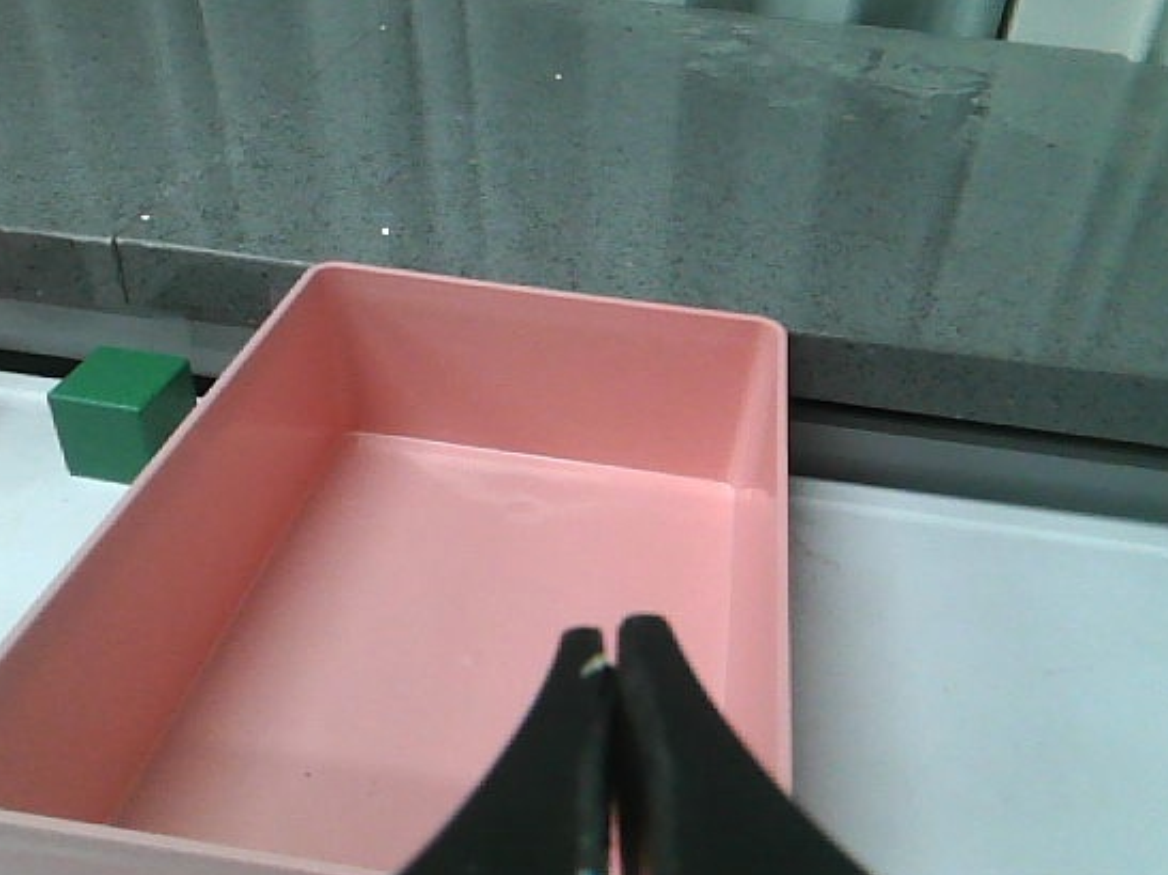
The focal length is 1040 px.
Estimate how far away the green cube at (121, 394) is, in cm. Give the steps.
Real size ≈ 6.8 cm
Edges: (121, 348), (121, 481)
Size in pixels = 481 - 348 = 133 px
Distance from the camera = focal length * real size / size in pixels = 1040 * 6.8 / 133 = 53.2 cm
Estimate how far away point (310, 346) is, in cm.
50.8
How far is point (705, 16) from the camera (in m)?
1.033
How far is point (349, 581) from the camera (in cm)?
47.6
